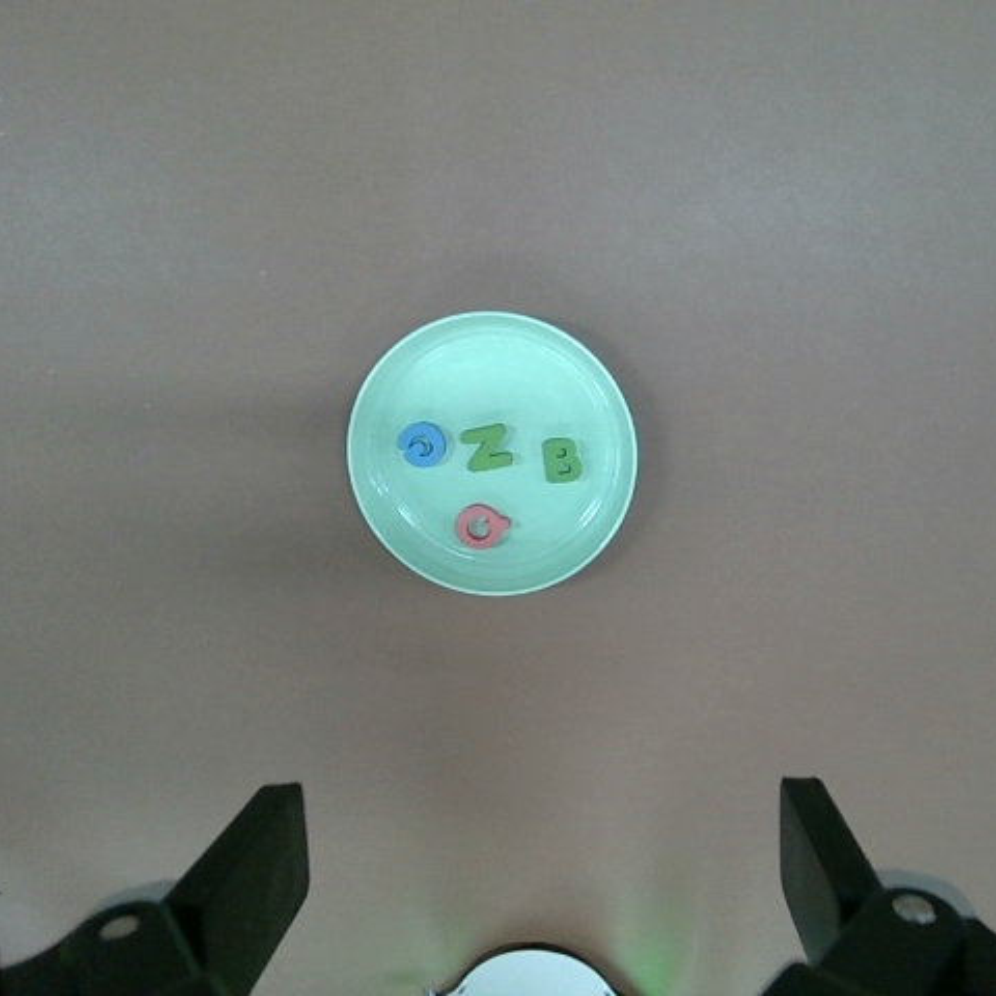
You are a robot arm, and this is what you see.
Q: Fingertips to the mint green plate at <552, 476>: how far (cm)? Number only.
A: 41.3
